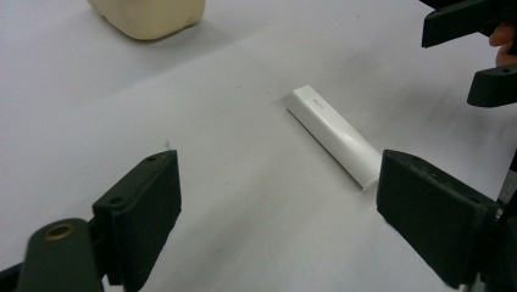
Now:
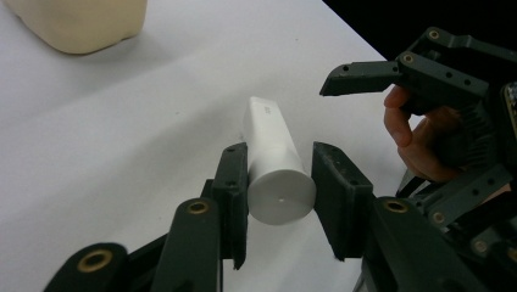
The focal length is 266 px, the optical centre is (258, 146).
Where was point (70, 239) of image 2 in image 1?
hidden
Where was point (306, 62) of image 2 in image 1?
[371, 36]
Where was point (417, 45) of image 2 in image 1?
moved
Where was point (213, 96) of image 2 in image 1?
[274, 71]
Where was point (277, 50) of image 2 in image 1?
[337, 27]
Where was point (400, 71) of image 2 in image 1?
moved
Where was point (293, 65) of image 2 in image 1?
[356, 39]
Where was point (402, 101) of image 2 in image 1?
moved
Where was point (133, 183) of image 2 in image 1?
[199, 149]
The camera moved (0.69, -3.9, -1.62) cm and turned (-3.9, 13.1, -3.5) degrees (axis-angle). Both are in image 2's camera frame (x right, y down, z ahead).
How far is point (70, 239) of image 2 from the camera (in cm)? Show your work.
In image 1: hidden, so can't triangulate
Depth by eye ≈ 15.3 cm
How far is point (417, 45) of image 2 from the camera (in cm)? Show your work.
In image 1: it moved, so can't triangulate
Depth by eye ≈ 15.7 cm
